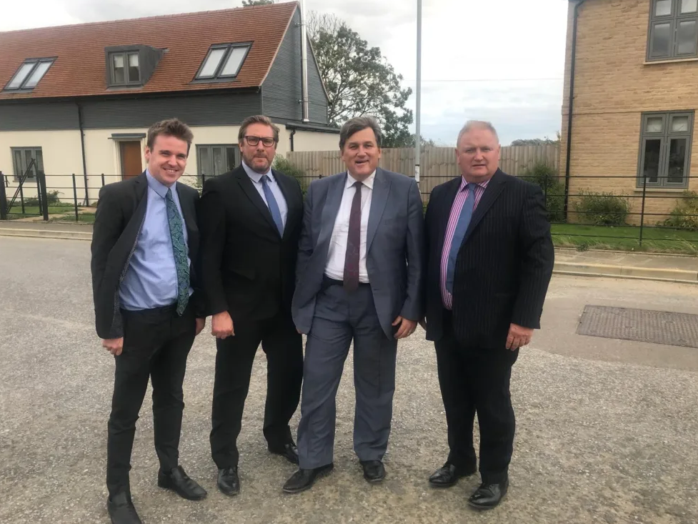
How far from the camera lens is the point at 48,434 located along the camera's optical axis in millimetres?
3830

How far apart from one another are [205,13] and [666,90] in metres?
17.9

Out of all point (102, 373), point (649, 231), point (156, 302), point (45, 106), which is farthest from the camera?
point (45, 106)

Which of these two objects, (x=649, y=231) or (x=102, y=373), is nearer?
(x=102, y=373)

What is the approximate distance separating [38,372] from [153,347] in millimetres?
2727

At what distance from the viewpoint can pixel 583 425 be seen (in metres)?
3.89

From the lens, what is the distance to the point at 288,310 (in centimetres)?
333

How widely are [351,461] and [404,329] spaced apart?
92 centimetres

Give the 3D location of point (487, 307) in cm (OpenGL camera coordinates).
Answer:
(69, -23, -291)

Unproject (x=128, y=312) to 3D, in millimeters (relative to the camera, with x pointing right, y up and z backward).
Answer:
(-1065, -242, -2828)

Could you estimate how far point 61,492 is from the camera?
10.3 ft

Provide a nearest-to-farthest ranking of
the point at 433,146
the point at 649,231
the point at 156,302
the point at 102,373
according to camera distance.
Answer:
the point at 156,302, the point at 102,373, the point at 649,231, the point at 433,146

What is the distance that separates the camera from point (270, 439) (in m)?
3.59

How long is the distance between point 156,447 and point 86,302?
497cm

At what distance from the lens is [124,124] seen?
22314 millimetres

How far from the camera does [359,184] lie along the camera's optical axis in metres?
3.22

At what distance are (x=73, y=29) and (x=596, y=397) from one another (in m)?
28.0

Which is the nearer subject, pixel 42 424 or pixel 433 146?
pixel 42 424

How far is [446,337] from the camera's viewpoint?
3137 millimetres

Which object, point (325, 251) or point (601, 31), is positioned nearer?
point (325, 251)

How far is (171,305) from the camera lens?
294 cm

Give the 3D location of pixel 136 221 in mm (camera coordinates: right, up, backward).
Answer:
(-1002, 192, -2760)

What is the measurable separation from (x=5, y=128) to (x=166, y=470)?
25.6m
